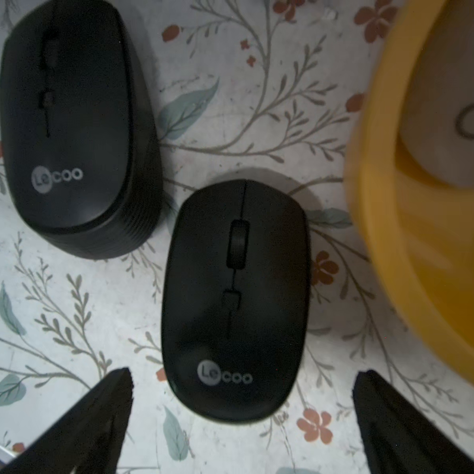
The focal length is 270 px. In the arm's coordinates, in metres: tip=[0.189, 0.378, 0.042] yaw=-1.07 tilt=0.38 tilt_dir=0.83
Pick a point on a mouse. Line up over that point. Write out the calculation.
Mouse: at (237, 272)
Going straight down, the gripper lands at: (249, 375)
Error right in the image: about -0.006 m
Error up in the image: about 0.035 m
Image right, in the arm's axes = (cos(yaw), sin(yaw)) = (cos(-1.07), sin(-1.07)) = (0.480, -0.877)
Image up, in the arm's axes = (-sin(yaw), cos(yaw)) = (0.877, 0.480)
Move = error right * image right + error up * image up = -0.006 * (0.480, -0.877) + 0.035 * (0.877, 0.480) = (0.028, 0.022) m
Target = tip + move = (0.189, 0.378) + (0.028, 0.022) = (0.217, 0.400) m
Length of the move = sqrt(0.028^2 + 0.022^2) = 0.036 m
Lined up already (within 0.02 m)? 0.036 >= 0.02, so no
